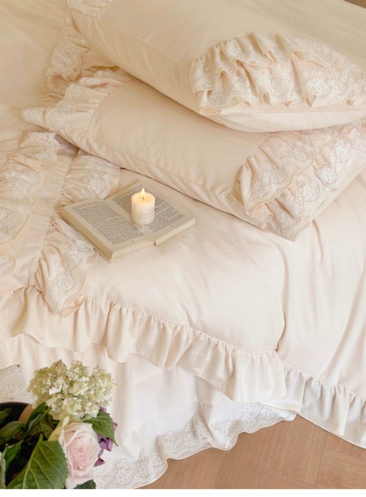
object width the white hydrangea (m) = 0.12
the open book tip-to-tip length (m) = 0.26
the lit candle @ [142, 207] estimated length (m) = 0.07
